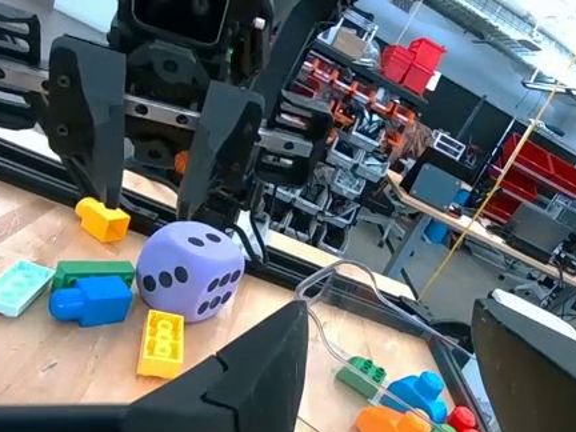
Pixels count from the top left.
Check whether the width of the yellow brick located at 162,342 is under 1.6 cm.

no

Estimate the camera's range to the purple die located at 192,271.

41.4 cm

